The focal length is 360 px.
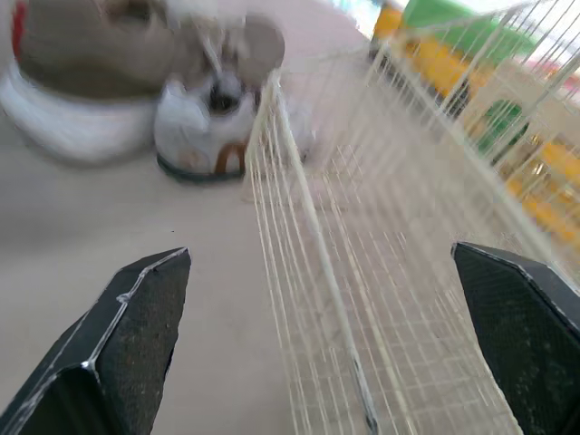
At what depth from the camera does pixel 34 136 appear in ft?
0.826

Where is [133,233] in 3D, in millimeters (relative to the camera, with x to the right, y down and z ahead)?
(-105, 9, 240)

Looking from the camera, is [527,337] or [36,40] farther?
[36,40]

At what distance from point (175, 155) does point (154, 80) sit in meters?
0.055

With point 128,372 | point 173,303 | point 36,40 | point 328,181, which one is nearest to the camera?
point 128,372

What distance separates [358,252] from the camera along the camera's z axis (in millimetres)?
290

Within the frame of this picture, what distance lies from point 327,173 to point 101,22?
0.688ft

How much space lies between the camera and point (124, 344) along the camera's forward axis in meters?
0.063

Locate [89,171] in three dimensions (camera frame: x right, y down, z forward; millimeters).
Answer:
(-146, -36, 259)

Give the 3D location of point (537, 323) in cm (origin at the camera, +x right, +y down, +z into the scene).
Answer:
(4.7, 1.9, 6.6)

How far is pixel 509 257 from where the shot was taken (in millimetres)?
79

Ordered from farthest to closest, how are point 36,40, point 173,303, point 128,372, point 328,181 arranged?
1. point 328,181
2. point 36,40
3. point 173,303
4. point 128,372

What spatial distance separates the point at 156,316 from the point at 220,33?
265 mm

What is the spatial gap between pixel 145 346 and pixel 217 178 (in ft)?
0.738

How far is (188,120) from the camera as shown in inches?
10.01

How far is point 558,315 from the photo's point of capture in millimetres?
61

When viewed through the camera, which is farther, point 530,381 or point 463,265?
point 463,265

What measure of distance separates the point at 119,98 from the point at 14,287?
13.2cm

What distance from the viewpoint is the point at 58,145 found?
0.252 meters

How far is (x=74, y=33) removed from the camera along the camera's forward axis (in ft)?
0.693

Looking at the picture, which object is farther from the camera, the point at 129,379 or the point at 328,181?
the point at 328,181

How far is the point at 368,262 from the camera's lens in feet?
0.939
